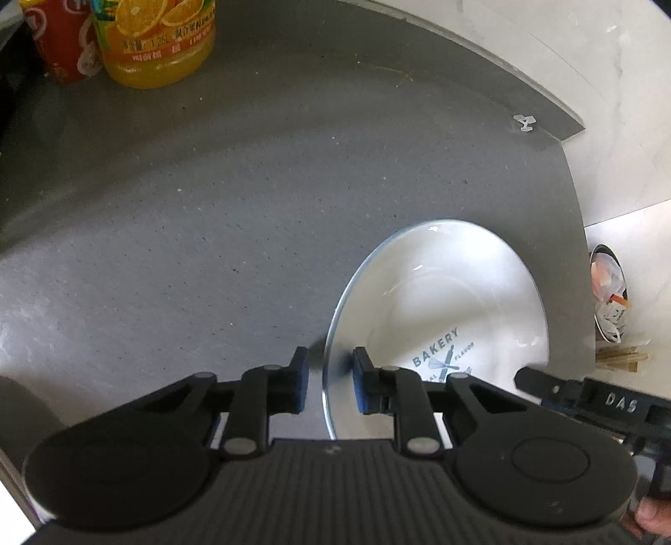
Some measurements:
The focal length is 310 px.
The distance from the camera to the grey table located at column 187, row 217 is 0.162 metres.
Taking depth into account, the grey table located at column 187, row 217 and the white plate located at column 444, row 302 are 0.165 metres apart.
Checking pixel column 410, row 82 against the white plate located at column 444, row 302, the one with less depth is the white plate located at column 444, row 302.
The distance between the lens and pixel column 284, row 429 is 0.159 metres.
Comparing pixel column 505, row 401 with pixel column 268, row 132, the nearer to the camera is pixel column 505, row 401.
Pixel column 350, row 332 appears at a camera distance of 0.154 metres.
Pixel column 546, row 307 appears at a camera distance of 0.251 metres.
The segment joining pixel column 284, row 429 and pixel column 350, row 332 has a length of 0.069 metres.
